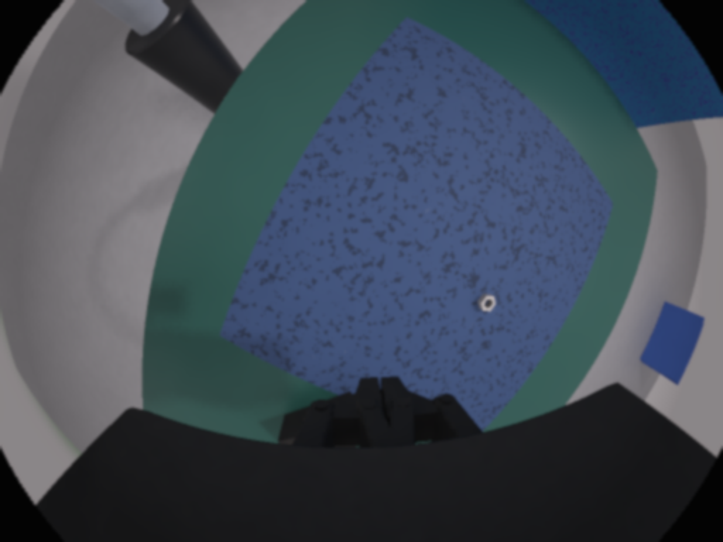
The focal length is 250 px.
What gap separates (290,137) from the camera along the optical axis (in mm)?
160

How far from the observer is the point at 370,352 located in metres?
0.199

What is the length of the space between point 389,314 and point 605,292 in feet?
0.947

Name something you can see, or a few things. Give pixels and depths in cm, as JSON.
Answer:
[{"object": "nut", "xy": [483, 299], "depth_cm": 18.9}]

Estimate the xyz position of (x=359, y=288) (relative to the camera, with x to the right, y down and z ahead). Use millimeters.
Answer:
(-2, 13, 187)

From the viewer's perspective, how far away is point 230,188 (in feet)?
0.541

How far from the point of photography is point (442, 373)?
209mm

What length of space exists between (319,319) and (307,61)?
210 millimetres

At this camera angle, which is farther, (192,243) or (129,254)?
(129,254)

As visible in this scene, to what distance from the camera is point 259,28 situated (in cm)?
61.6

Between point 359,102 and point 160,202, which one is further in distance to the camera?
point 160,202

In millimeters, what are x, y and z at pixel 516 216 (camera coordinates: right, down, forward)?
(132, -46, 182)

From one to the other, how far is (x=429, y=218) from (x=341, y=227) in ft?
0.217

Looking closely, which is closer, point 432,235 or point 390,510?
point 390,510

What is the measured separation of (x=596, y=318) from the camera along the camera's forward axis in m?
0.216

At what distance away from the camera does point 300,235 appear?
176 mm

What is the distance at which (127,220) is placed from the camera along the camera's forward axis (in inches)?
29.30

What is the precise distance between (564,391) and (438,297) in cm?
26.8
